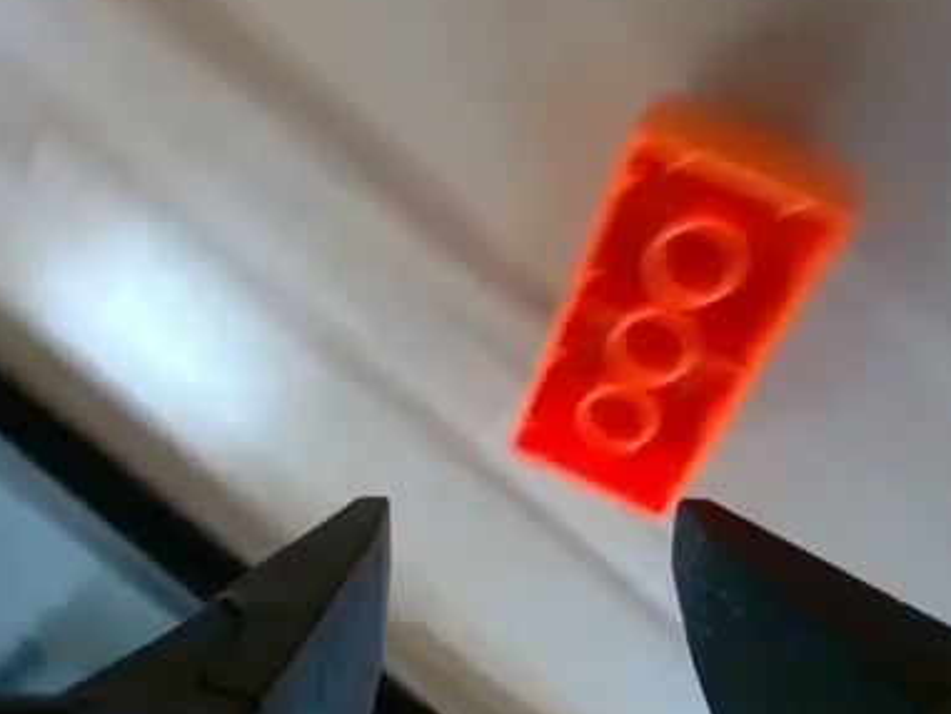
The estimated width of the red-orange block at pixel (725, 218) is 3.0 centimeters.
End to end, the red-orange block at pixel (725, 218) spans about 6.3 centimeters.
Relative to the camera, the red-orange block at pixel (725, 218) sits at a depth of 10.9 centimeters.
